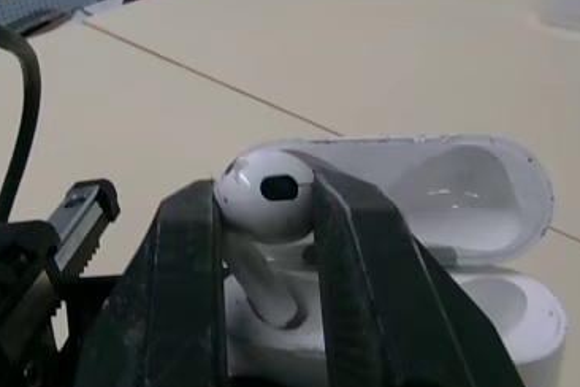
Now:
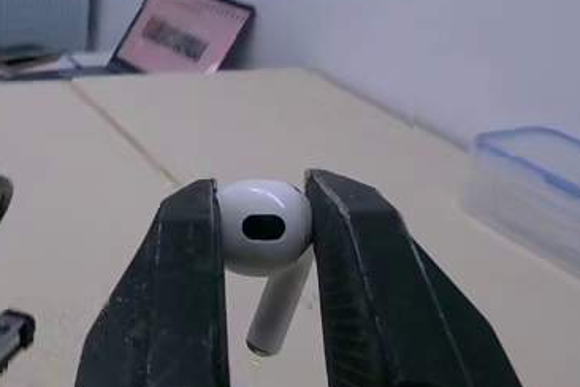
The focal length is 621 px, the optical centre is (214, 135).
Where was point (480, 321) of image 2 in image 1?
on the gripper
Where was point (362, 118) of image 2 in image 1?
out of view
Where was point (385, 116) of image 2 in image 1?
out of view
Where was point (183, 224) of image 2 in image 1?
on the gripper
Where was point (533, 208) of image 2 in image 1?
out of view
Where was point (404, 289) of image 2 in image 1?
on the gripper
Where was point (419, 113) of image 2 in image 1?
out of view
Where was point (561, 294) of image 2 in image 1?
out of view
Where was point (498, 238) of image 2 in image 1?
out of view
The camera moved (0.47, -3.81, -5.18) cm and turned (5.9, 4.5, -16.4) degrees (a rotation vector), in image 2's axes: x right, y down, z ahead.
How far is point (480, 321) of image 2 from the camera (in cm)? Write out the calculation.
Same point in image 1: it moves with the camera, so can't triangulate
Estimated depth ≈ 6.7 cm
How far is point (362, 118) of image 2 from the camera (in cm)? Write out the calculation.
Same point in image 1: out of view, so can't triangulate
Estimated depth ≈ 81.3 cm
